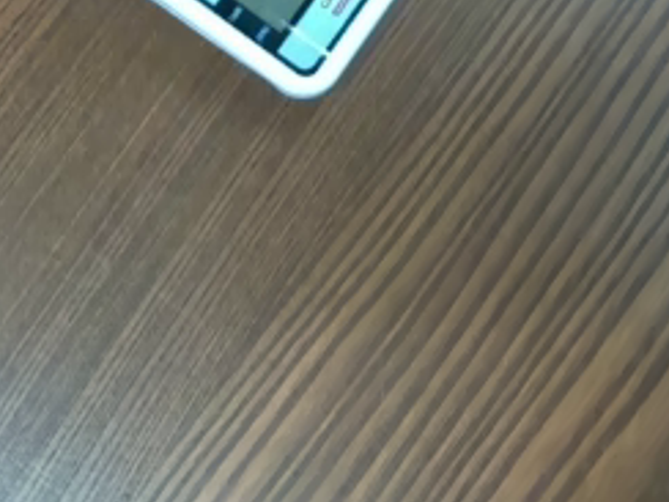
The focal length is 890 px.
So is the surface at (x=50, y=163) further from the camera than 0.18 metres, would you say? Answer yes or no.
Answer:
yes
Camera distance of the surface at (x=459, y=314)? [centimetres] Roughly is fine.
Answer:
30 centimetres
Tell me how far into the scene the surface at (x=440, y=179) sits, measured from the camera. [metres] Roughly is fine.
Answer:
0.30 metres
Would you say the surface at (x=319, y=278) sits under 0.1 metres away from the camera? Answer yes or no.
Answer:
no
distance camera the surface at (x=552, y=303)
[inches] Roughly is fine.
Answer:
12 inches
